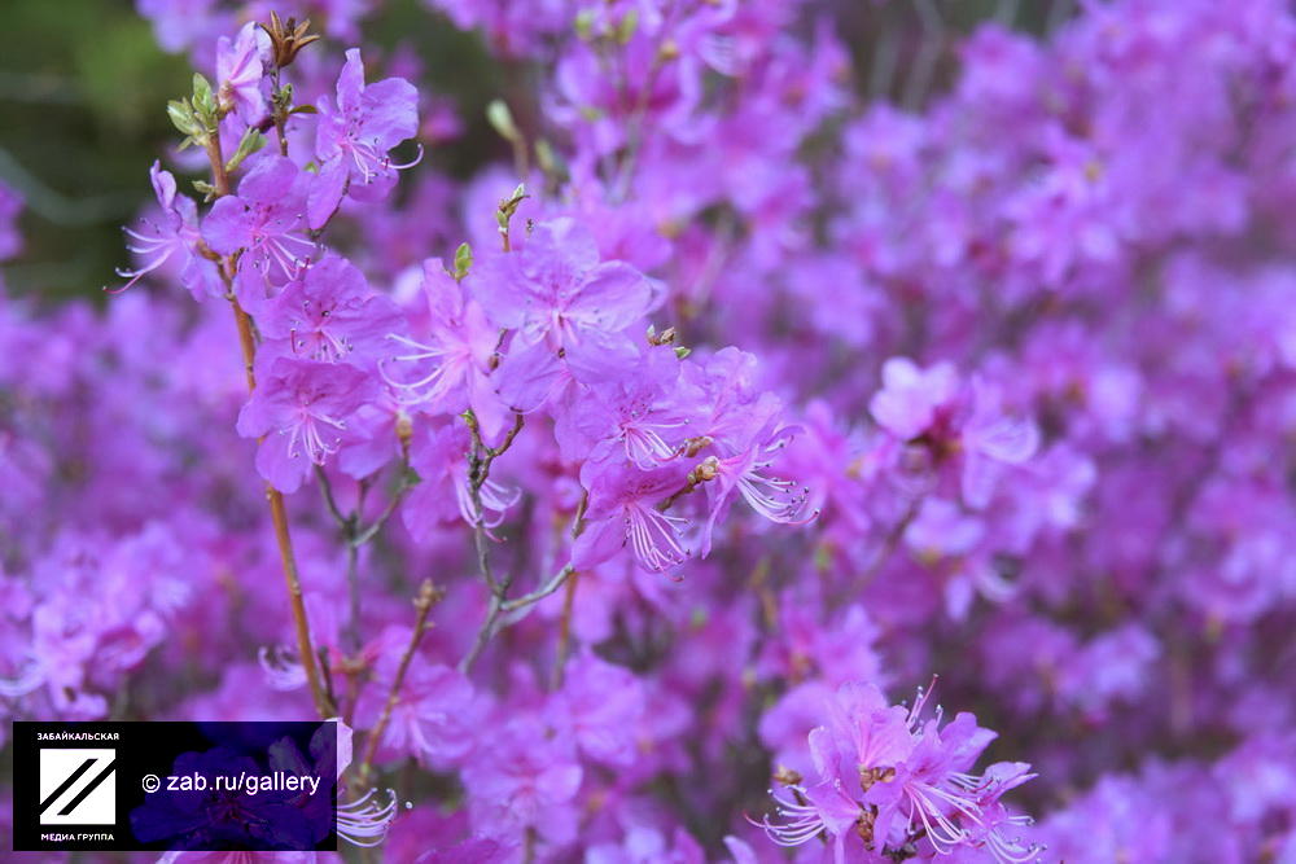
**What's the distance to the thin twig at pixel x=272, y=492 from the camera position (inches)?**
14.4 in

**How much is the width of the purple flower at pixel x=560, y=308 (inches)?**
1.4 in

**Find the distance between the purple flower at pixel x=560, y=308 and the camera. Give it in inches.**
13.2 in

**how far away is the thin twig at pixel x=272, y=492 from the purple flower at pixel x=560, y=308
Give it in inches.**
3.0 in

